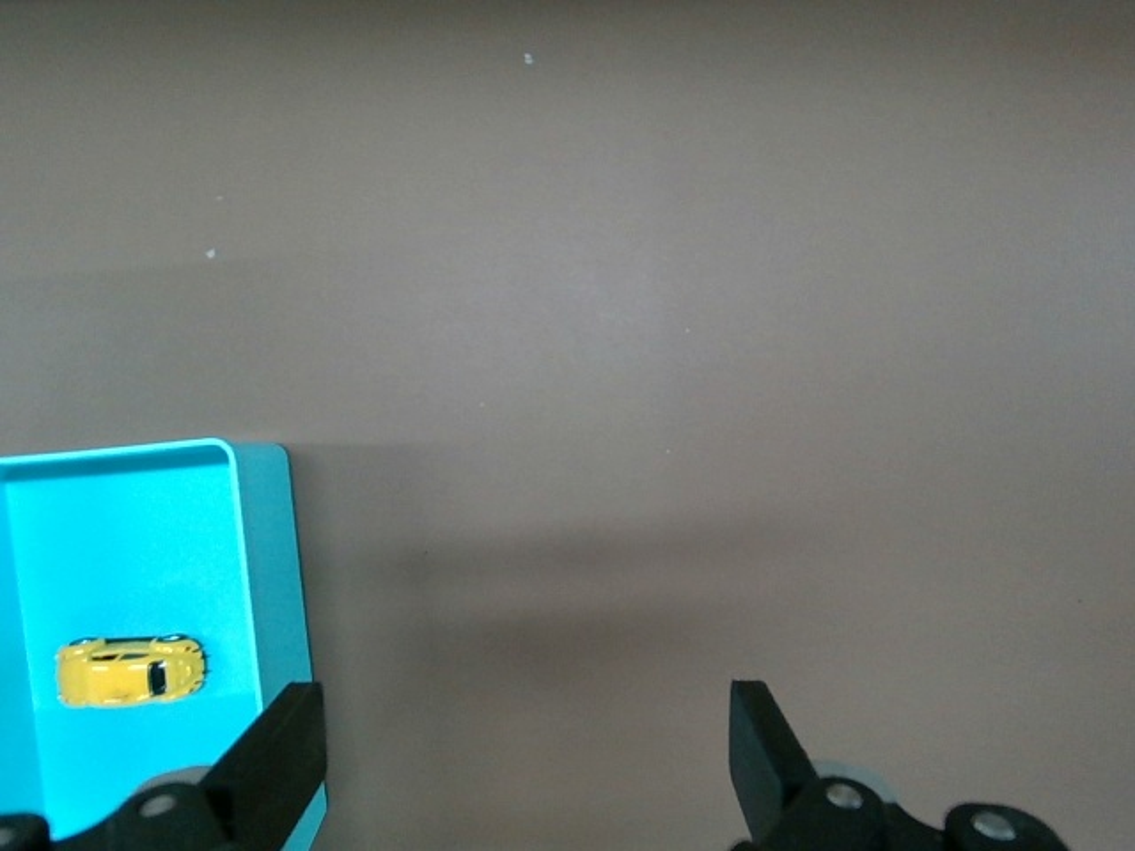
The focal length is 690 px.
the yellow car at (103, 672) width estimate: 0.05 metres
